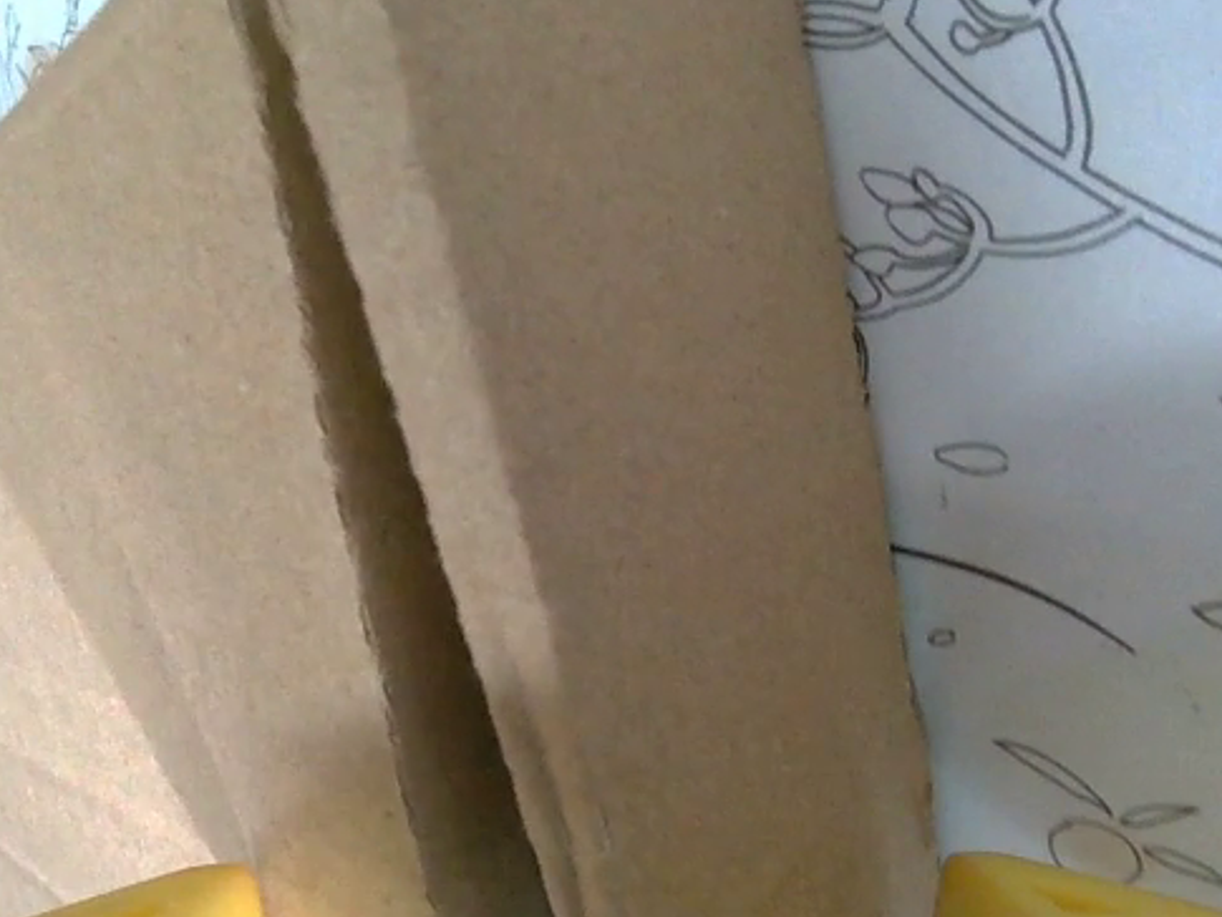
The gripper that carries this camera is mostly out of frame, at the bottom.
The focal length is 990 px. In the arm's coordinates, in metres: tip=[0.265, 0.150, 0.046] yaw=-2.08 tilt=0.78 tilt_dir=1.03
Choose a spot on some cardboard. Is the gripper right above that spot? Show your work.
Cardboard: at (182, 620)
Where the gripper would land: (601, 908)
Offset right in the image ≈ -0.034 m
Offset up in the image ≈ 0.027 m
Image right, in the arm's axes = (cos(yaw), sin(yaw)) = (cos(-2.08), sin(-2.08)) = (-0.487, -0.873)
Image up, in the arm's axes = (-sin(yaw), cos(yaw)) = (0.873, -0.487)
Move = offset right · image right + offset up · image up = -0.034 · (-0.487, -0.873) + 0.027 · (0.873, -0.487) = (0.040, 0.017) m
Target = tip + move = (0.265, 0.150) + (0.040, 0.017) = (0.305, 0.167) m
Distance to move = √(0.040² + 0.017²) = 0.043 m
Lined up (within 0.02 m)? 0.043 ≥ 0.02, so no
